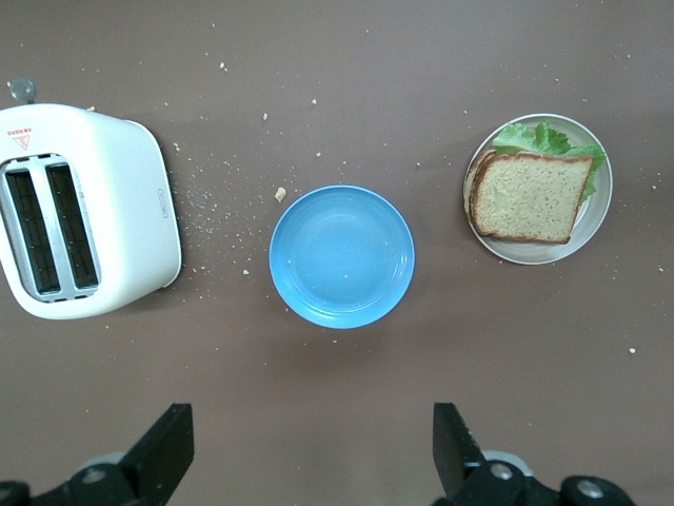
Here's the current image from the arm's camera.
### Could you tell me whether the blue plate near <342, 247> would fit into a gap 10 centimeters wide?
no

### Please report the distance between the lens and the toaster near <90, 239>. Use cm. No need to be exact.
Estimated at 41 centimeters.

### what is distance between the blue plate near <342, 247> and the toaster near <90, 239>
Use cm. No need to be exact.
approx 30 centimeters

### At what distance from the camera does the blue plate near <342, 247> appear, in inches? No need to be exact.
Depth: 23 inches.

